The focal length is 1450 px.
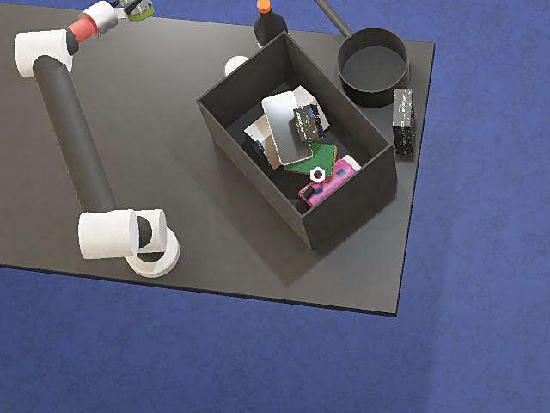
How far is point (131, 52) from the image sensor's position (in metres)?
3.590

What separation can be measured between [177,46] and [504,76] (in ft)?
4.223

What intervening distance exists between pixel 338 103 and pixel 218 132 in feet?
0.927

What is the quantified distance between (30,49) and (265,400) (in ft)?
4.823

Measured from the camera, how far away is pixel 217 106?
11.035ft

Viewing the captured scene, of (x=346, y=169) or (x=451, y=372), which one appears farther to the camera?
(x=451, y=372)

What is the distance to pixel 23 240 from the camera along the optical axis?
3451 mm

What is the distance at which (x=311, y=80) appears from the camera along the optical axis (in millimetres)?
3405

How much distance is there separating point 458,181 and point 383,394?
685 millimetres

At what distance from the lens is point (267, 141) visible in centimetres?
334.1

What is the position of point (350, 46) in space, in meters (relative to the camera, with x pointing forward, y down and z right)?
(3.462, -0.383, 0.179)

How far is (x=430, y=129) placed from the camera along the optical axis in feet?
14.510

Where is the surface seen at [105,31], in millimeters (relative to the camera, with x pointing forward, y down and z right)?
(3269, -394, -382)

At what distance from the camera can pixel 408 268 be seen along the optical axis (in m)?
4.278

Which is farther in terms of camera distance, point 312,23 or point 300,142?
point 312,23

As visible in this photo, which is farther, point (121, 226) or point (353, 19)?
point (353, 19)

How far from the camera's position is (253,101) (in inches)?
136.68
